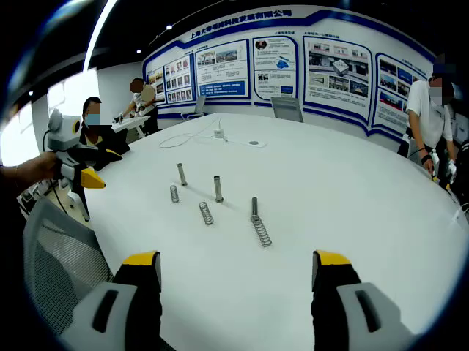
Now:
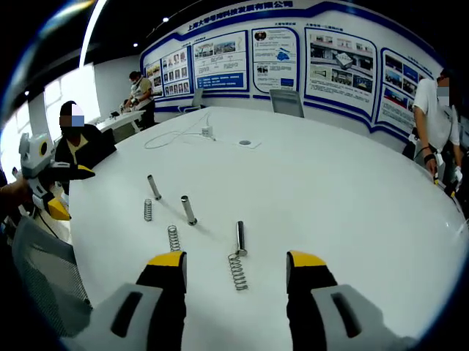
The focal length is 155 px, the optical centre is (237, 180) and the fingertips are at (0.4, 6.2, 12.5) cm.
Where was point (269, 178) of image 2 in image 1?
[278, 169]
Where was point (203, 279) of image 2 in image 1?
[233, 243]
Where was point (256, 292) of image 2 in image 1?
[278, 249]
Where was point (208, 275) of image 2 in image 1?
[238, 238]
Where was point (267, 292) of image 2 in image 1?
[288, 251]
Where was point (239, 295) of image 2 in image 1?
[264, 249]
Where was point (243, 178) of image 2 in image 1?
[257, 169]
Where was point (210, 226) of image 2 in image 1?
[237, 203]
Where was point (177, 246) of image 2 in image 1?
[210, 218]
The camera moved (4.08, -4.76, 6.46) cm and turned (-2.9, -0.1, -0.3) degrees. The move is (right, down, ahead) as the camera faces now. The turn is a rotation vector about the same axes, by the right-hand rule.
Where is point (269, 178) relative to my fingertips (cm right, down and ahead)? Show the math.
Same point in image 1: (278, 169)
Lens distortion: small
Corrected for the turn = (278, 169) rotated by (2.9, 0.1, 0.3) degrees = (279, 161)
Shift in y = 161 − 178 = -17 px
Pixels from centre = 161 − 180 = -19 px
Depth = (focal length × move down − pixels from centre × move ahead) / shift = (155 × (-4.76) − (-19) × 6.46) / (-17) = (-737.8 − (-122.74)) / (-17) = -615.06 / (-17) = 36.2 cm
Right of the camera ≈ 7.6 cm
Down from the camera ≈ -0.7 cm
Offset = (right, down, depth) − fingertips = (7.6, -0.7, 36.2) − (0.4, 6.2, 12.5) = (7.2, -6.9, 23.7) cm
Between the fingers? no
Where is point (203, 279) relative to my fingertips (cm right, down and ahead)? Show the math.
Same point in image 1: (233, 243)
Lens distortion: too large to triangulate
Depth ≈ 17.3 cm
Right of the camera ≈ -4.5 cm
Down from the camera ≈ 13.3 cm
Offset = (right, down, depth) − fingertips = (-4.5, 13.3, 17.3) − (0.4, 6.2, 12.5) = (-4.9, 7.1, 4.8) cm
Between the fingers? no
